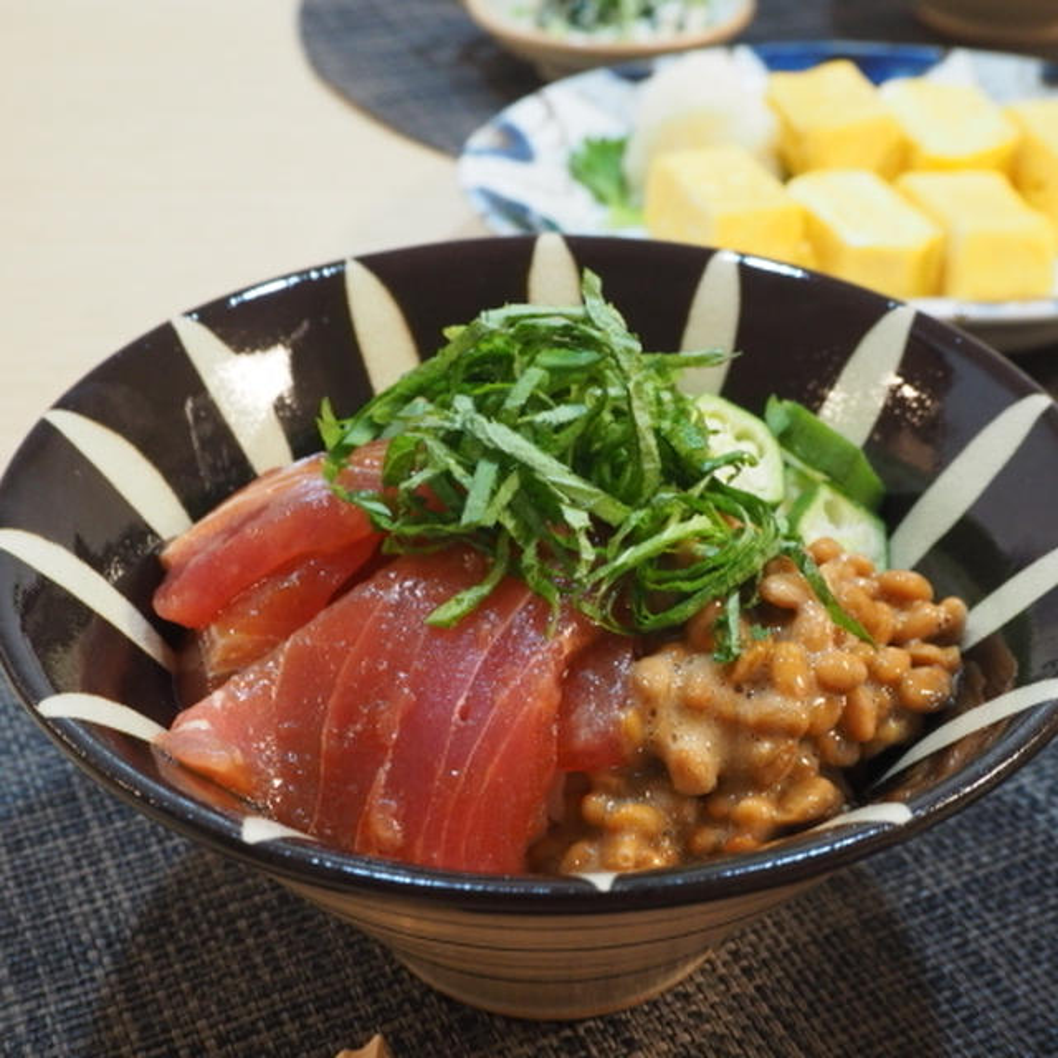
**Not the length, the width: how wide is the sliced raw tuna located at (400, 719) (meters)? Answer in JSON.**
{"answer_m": 0.062}

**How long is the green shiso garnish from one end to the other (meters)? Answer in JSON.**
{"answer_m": 0.095}

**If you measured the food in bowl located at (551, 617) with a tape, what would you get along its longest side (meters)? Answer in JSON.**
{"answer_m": 0.127}

